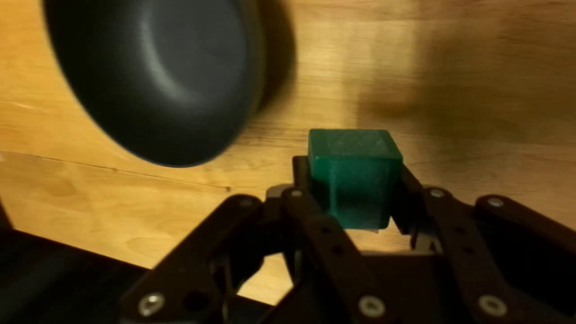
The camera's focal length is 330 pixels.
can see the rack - N
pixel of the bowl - <194, 67>
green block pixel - <355, 179>
